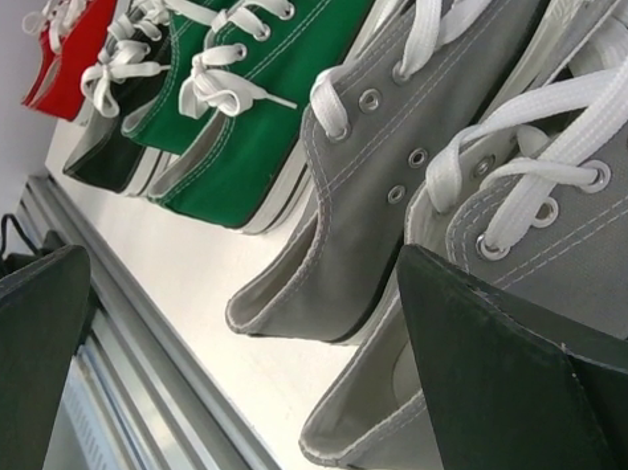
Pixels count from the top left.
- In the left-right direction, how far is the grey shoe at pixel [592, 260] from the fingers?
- right 9.9 cm
